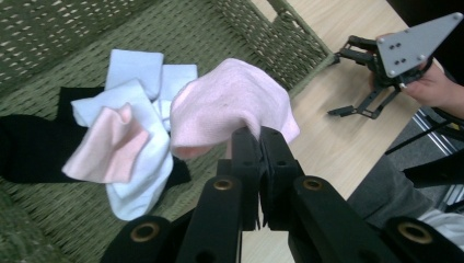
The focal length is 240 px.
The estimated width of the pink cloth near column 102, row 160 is 5.9 centimeters.
